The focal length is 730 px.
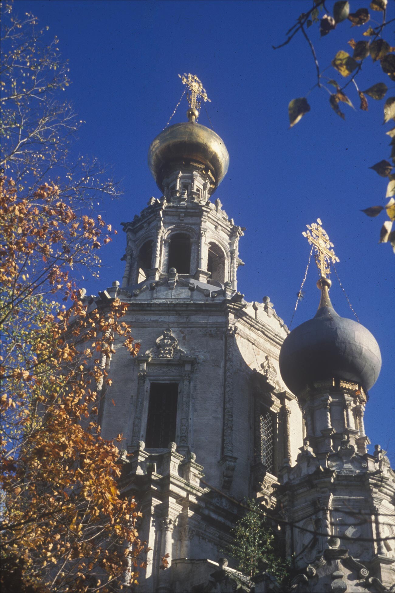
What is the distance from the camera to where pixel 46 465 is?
534 inches

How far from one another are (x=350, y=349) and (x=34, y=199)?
1156cm

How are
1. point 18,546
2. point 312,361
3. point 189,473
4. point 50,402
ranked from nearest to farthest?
1. point 18,546
2. point 50,402
3. point 189,473
4. point 312,361

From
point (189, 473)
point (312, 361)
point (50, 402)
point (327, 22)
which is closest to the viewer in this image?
point (327, 22)

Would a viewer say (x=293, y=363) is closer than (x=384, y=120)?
No

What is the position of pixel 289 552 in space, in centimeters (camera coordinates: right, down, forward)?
(226, 629, 1788)

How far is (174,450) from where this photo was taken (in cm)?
1825

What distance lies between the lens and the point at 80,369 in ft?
65.6

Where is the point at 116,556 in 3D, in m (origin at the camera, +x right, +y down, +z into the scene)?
(-1.63, 5.20, 14.54)

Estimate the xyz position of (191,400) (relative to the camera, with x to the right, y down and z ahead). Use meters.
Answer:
(-0.17, 3.06, 21.30)

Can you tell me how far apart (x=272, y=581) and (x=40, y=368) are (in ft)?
21.2

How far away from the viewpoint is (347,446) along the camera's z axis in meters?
19.1

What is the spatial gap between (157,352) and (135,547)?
7.27m

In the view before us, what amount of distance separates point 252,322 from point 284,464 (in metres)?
5.30

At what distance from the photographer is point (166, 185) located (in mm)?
30016

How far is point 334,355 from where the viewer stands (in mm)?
21234

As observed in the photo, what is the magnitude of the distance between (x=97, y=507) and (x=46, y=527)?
1801mm

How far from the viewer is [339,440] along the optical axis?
20.3 metres

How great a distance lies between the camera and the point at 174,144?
29734 mm

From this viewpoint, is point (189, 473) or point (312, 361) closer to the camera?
point (189, 473)

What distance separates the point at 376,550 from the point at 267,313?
9553 millimetres

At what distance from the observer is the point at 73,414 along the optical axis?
14.3m

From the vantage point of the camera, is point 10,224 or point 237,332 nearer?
point 10,224
